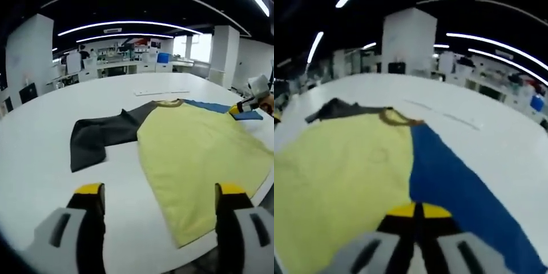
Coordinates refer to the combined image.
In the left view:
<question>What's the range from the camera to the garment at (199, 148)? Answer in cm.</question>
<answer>25.2 cm</answer>
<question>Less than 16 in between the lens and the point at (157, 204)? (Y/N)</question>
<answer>Y</answer>
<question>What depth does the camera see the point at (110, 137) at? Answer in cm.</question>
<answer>30.4 cm</answer>
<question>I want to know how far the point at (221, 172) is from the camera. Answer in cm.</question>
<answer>19.2 cm</answer>
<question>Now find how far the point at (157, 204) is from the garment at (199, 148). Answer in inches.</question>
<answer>6.4 in</answer>
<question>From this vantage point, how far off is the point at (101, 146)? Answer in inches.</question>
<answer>10.9 in</answer>
